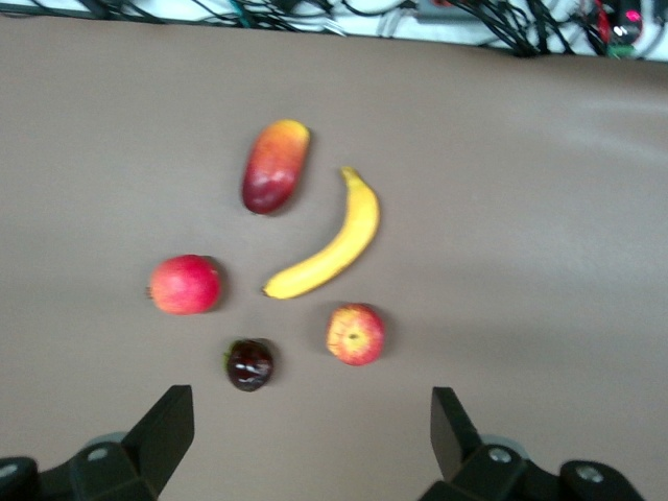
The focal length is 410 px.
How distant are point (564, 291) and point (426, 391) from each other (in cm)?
21.6

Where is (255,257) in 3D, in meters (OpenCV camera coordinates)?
(-0.107, 0.003, 0.529)

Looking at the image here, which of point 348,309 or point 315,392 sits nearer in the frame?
point 348,309

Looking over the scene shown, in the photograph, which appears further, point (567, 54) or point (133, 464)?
point (567, 54)

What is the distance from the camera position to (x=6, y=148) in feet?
1.787

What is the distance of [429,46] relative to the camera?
51.4cm

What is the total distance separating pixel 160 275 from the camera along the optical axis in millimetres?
477

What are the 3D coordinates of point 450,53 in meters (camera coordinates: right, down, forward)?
(0.144, -0.257, 0.512)

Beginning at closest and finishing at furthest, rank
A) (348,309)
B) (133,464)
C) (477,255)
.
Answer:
(133,464), (348,309), (477,255)

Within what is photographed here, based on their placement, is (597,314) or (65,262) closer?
(597,314)

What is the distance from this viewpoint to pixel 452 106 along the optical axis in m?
0.513

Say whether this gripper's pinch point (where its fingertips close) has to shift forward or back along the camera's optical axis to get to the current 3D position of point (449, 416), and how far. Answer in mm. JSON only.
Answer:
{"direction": "back", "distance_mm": 38}

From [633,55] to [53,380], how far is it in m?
0.861

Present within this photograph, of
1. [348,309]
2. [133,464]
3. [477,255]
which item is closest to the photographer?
[133,464]

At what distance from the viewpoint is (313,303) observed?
52.6 centimetres

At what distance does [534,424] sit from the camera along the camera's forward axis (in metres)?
0.511

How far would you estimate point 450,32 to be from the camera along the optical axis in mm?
508

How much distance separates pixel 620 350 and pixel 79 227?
0.722m

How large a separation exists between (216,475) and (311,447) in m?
0.135

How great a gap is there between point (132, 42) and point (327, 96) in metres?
0.272

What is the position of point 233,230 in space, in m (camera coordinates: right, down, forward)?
(-0.136, -0.033, 0.530)

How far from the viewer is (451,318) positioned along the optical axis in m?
0.516

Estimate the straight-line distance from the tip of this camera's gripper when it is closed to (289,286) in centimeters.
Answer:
33.2

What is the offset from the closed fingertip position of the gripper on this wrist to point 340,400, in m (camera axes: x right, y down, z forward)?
(0.015, 0.127, 0.361)

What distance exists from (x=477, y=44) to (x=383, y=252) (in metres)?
0.289

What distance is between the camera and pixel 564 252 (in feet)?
1.663

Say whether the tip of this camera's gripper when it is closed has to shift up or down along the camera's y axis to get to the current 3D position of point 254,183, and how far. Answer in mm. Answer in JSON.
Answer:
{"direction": "up", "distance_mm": 147}
